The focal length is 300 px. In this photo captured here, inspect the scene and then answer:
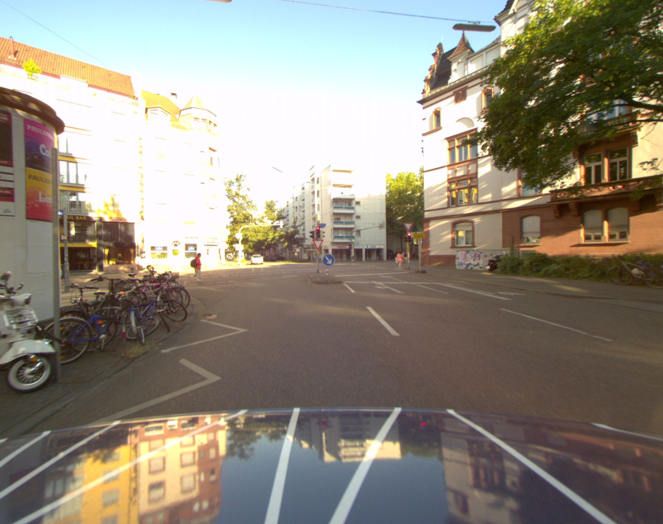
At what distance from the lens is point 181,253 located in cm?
3205

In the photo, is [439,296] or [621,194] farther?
[621,194]

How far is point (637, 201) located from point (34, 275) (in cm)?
2887

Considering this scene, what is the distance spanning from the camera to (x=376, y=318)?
25.0ft

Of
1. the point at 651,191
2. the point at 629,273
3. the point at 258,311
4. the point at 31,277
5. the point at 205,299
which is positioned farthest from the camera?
the point at 651,191

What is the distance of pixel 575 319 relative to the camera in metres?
8.26

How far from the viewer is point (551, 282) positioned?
15.9 m

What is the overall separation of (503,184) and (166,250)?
36207 mm

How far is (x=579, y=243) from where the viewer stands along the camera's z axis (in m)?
23.2

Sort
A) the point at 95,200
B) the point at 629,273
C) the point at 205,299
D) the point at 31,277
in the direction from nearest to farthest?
the point at 31,277
the point at 205,299
the point at 629,273
the point at 95,200

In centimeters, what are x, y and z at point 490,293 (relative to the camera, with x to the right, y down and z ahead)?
(622, 128, 1286)

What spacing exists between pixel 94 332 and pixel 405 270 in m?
24.8

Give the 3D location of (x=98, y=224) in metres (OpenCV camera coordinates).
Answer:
(-22.43, -3.55, 26.17)

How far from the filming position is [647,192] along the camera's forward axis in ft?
65.8

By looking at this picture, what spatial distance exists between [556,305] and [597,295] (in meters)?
2.73

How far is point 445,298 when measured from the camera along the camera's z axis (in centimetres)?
1123

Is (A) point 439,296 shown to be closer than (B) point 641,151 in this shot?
Yes

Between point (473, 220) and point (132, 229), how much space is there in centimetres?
3308

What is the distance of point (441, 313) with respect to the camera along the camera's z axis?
8.41m

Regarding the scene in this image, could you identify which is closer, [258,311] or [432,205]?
[258,311]

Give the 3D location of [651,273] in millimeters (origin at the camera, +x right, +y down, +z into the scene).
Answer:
(11266, 418, 12137)

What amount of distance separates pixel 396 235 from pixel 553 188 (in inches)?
2109

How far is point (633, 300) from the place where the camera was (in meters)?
10.7
